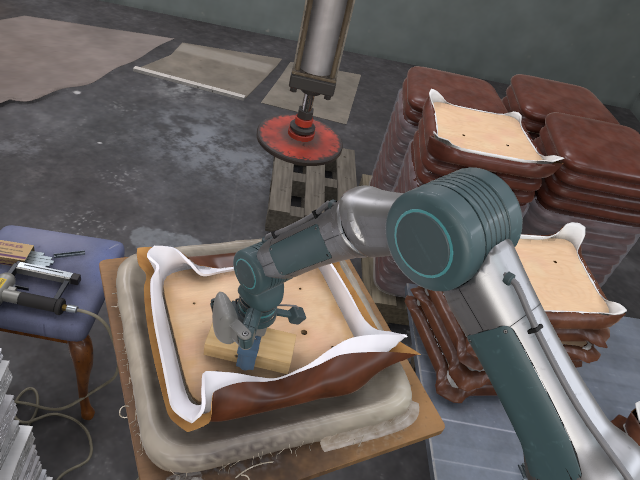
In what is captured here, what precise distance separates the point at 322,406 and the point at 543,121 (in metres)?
1.66

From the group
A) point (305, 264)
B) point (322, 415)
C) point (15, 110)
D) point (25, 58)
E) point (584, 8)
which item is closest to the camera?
point (305, 264)

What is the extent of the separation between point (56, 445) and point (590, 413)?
1648 mm

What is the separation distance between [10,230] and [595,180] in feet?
6.12

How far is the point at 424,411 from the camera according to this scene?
1146mm

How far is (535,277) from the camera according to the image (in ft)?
5.56

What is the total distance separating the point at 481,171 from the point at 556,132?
162.0 cm

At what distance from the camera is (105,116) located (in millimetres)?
3054

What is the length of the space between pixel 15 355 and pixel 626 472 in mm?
1919

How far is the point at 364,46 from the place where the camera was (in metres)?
4.32

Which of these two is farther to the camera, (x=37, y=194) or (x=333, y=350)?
(x=37, y=194)

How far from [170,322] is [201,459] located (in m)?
0.28

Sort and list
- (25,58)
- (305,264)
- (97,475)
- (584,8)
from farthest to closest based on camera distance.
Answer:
(584,8) → (25,58) → (97,475) → (305,264)

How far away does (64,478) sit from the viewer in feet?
5.44

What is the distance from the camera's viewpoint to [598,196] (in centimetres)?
195.8

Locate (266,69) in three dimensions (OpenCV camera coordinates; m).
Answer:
(-0.359, -1.143, 3.835)

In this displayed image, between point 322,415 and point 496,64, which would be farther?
point 496,64

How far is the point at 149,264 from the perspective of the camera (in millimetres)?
1180

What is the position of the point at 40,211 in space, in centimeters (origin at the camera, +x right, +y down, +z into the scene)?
(-118.9, -12.1, 243.4)

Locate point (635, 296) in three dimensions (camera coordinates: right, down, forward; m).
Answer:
(1.565, 0.280, 2.839)

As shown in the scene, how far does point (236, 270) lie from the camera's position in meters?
0.88

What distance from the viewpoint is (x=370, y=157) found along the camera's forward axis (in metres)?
3.29

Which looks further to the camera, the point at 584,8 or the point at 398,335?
the point at 584,8
